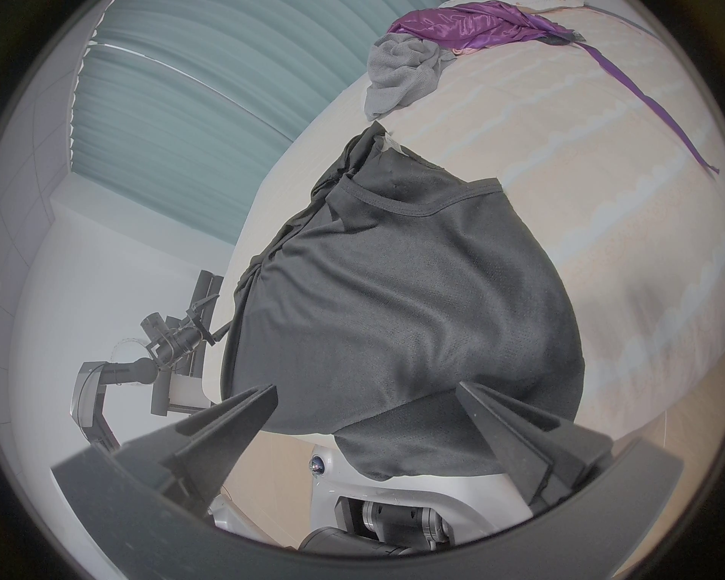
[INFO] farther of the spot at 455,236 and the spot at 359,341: the spot at 359,341
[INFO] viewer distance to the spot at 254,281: 43.3 centimetres
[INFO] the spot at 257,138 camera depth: 123.3 centimetres
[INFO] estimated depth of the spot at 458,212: 13.7 centimetres
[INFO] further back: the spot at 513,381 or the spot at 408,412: the spot at 408,412
